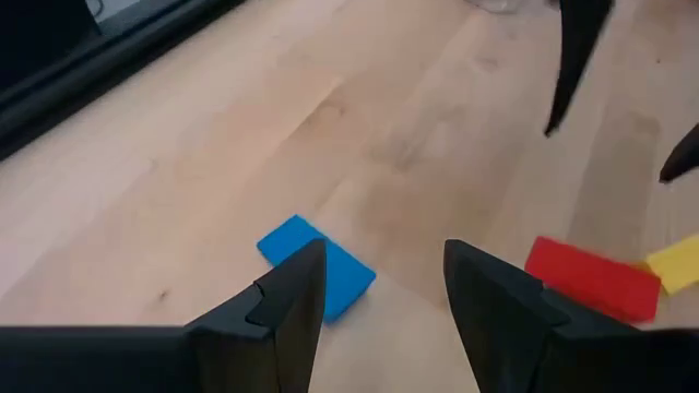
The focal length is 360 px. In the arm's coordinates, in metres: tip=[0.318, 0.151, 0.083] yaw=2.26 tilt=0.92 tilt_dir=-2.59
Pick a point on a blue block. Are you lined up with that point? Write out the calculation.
Blue block: at (351, 277)
Spot straight below the gripper: (344, 326)
Gap right in the picture ≈ 0.000 m
Gap up in the picture ≈ 0.017 m
Picture right, in the arm's axes = (cos(yaw), sin(yaw)) = (cos(2.26), sin(2.26)) = (-0.636, 0.772)
Picture up, in the arm's axes = (-sin(yaw), cos(yaw)) = (-0.772, -0.636)
Move = gap right × picture right + gap up × picture up = 0.000 × (-0.636, 0.772) + 0.017 × (-0.772, -0.636) = (-0.013, -0.011) m
New position = tip + move = (0.318, 0.151) + (-0.013, -0.011) = (0.305, 0.140) m
Distance to move = √((-0.013)² + (-0.011)²) = 0.017 m
Lined up (within 0.02 m)? 0.017 < 0.02, so yes
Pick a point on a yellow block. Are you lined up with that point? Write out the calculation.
Yellow block: at (673, 262)
Spot straight below the gripper: (344, 326)
Gap right in the picture ≈ 0.201 m
Gap up in the picture ≈ 0.040 m
Picture right, in the arm's axes = (cos(yaw), sin(yaw)) = (cos(2.26), sin(2.26)) = (-0.636, 0.772)
Picture up, in the arm's axes = (-sin(yaw), cos(yaw)) = (-0.772, -0.636)
Move = gap right × picture right + gap up × picture up = 0.201 × (-0.636, 0.772) + 0.040 × (-0.772, -0.636) = (-0.159, 0.130) m
New position = tip + move = (0.318, 0.151) + (-0.159, 0.130) = (0.159, 0.281) m
Distance to move = √((-0.159)² + 0.130²) = 0.205 m
Lined up (within 0.02 m)? 0.205 ≥ 0.02, so no
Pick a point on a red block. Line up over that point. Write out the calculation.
Red block: at (615, 288)
Spot straight below the gripper: (344, 326)
Gap right in the picture ≈ 0.149 m
Gap up in the picture ≈ 0.019 m
Picture right, in the arm's axes = (cos(yaw), sin(yaw)) = (cos(2.26), sin(2.26)) = (-0.636, 0.772)
Picture up, in the arm's axes = (-sin(yaw), cos(yaw)) = (-0.772, -0.636)
Move = gap right × picture right + gap up × picture up = 0.149 × (-0.636, 0.772) + 0.019 × (-0.772, -0.636) = (-0.109, 0.103) m
New position = tip + move = (0.318, 0.151) + (-0.109, 0.103) = (0.209, 0.254) m
Distance to move = √((-0.109)² + 0.103²) = 0.150 m
Lined up to begin with (within 0.02 m)? 0.150 ≥ 0.02, so no
